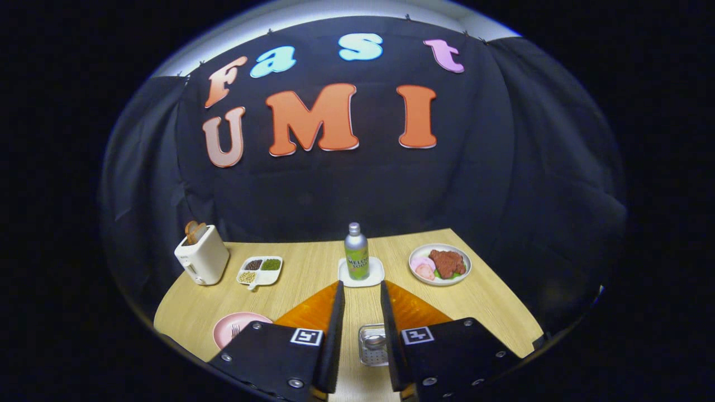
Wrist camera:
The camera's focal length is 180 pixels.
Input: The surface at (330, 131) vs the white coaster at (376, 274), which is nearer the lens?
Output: white coaster at (376, 274)
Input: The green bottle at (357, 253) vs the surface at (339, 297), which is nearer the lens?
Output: surface at (339, 297)
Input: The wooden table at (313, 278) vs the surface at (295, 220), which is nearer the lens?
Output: wooden table at (313, 278)
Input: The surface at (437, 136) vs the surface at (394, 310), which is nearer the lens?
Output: surface at (394, 310)
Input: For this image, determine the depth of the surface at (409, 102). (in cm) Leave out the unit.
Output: 55.2
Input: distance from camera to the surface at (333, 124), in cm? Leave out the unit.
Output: 59.8
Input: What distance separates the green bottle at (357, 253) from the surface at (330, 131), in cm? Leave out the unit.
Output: 49.6
